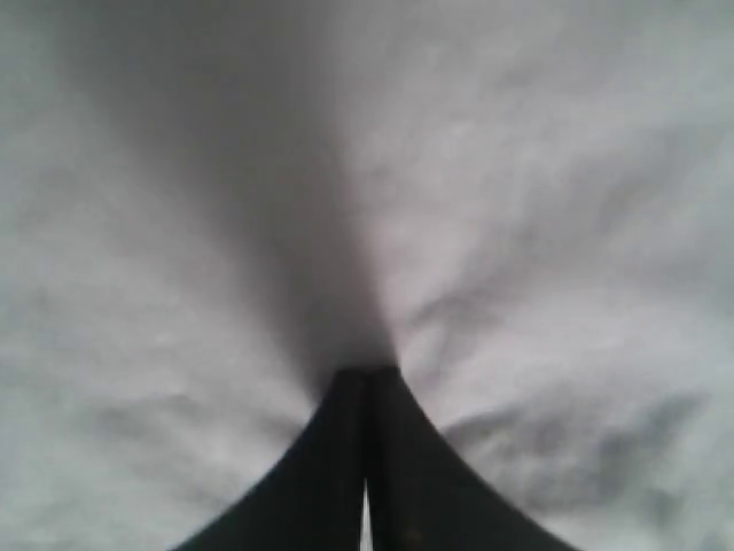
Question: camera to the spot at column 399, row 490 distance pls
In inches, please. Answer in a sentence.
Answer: The distance from the camera to the spot at column 399, row 490 is 3 inches.

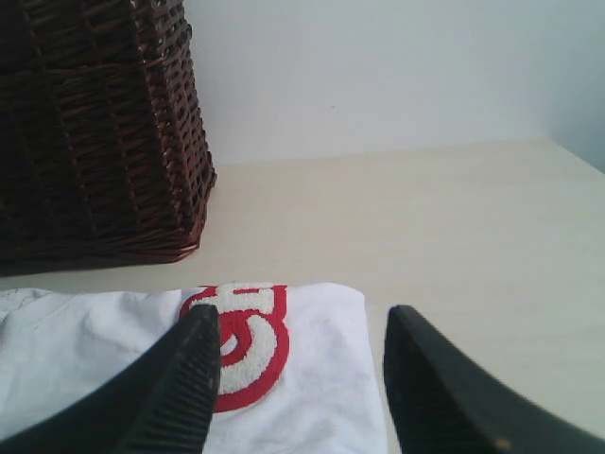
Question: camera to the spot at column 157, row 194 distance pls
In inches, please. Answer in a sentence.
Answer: The distance from the camera to the spot at column 157, row 194 is 18 inches.

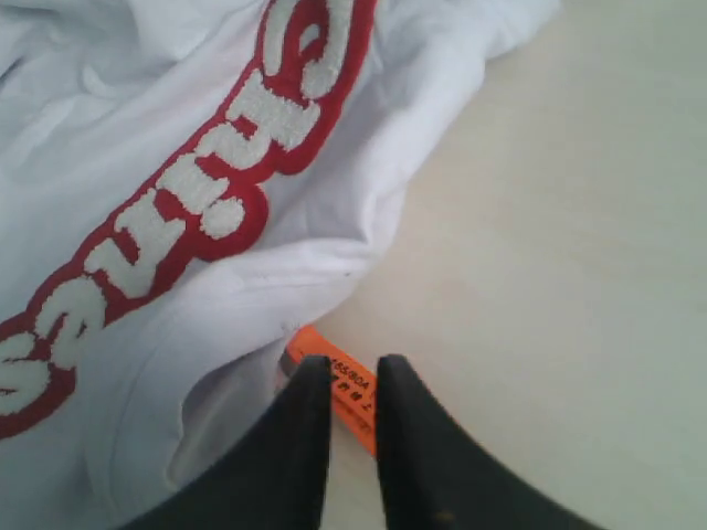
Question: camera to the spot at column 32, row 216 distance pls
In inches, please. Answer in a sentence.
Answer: The distance from the camera to the spot at column 32, row 216 is 11 inches.

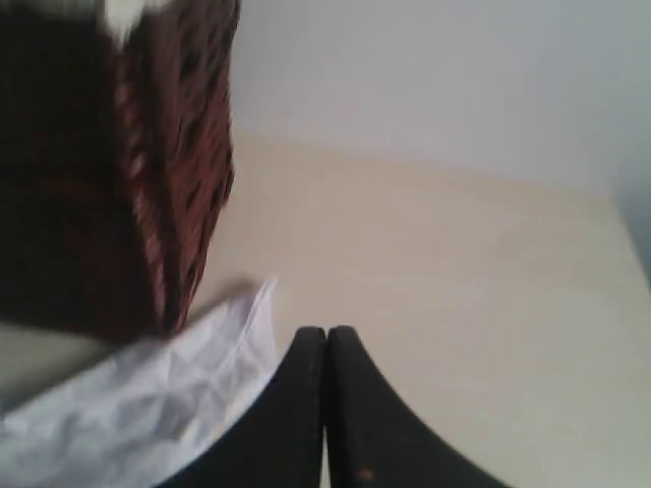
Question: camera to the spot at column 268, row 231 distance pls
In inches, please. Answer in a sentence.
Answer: The distance from the camera to the spot at column 268, row 231 is 18 inches.

